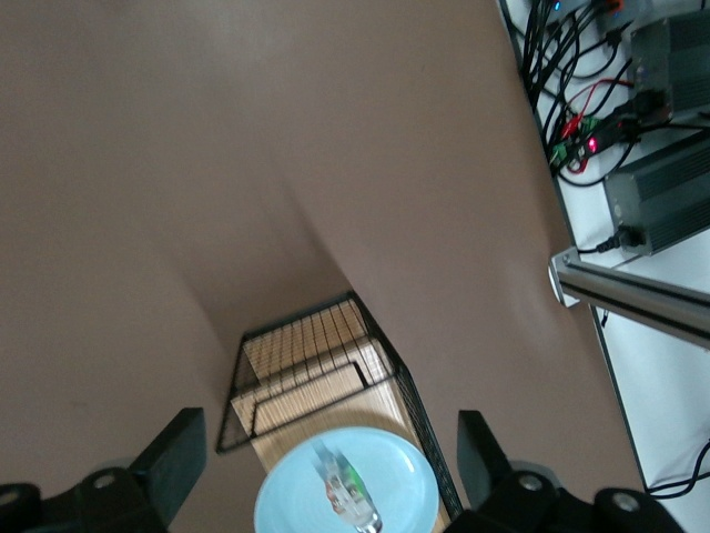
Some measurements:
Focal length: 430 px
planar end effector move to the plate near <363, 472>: right by 1 inch; down by 7 inches
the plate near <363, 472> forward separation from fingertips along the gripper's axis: 10 inches
